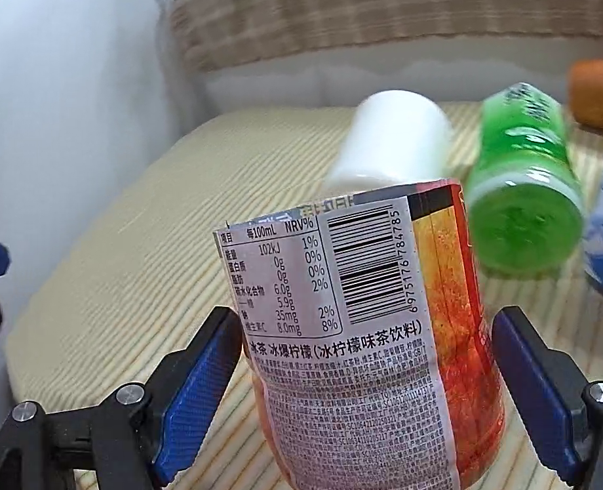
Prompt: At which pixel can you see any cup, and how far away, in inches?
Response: 369,346, 3.4 inches

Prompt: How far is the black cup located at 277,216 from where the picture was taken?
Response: I can't answer that: there isn't a black cup in the photo.

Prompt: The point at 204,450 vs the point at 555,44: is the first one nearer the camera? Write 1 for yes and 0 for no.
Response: 1

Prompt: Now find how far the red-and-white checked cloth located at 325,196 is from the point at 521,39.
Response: I can't see the red-and-white checked cloth here.

